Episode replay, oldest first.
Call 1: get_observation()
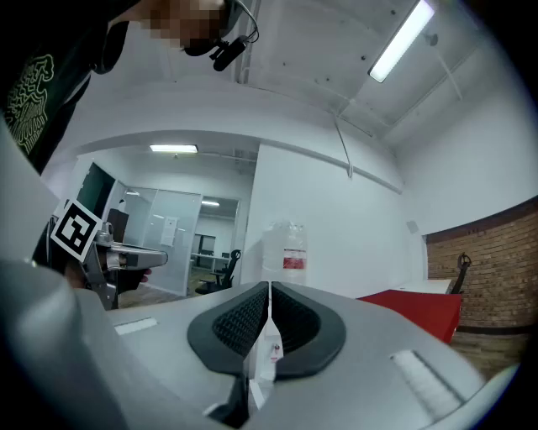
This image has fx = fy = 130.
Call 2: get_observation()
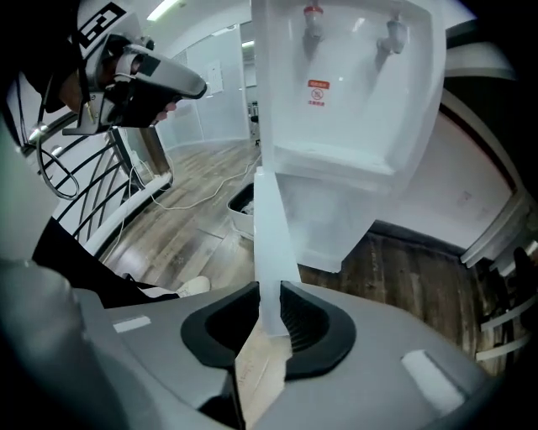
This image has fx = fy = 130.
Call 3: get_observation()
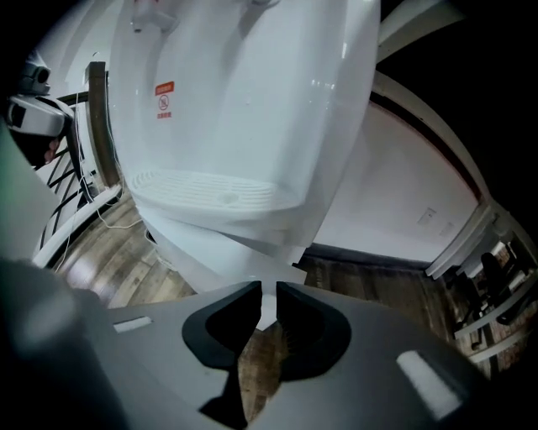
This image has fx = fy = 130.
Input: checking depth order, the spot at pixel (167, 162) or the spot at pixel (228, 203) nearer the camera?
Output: spot at pixel (228, 203)
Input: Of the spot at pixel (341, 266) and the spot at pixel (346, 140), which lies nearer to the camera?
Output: spot at pixel (346, 140)
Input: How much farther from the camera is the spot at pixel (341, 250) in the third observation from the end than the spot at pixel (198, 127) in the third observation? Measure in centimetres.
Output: 86.2
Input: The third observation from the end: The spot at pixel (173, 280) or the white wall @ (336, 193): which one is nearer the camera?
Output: white wall @ (336, 193)
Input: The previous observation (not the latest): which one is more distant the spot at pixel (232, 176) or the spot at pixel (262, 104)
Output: spot at pixel (232, 176)
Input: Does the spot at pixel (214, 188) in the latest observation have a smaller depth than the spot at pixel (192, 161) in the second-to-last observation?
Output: Yes.
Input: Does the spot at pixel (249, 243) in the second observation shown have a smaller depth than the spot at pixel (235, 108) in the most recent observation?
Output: No.
